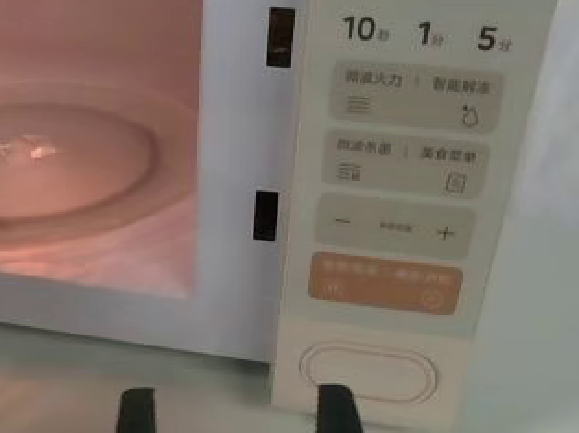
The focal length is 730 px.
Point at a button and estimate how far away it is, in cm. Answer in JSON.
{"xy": [380, 374], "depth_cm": 34.7}
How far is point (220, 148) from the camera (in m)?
0.311
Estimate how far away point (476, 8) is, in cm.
26.4
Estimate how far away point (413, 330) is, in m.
0.331
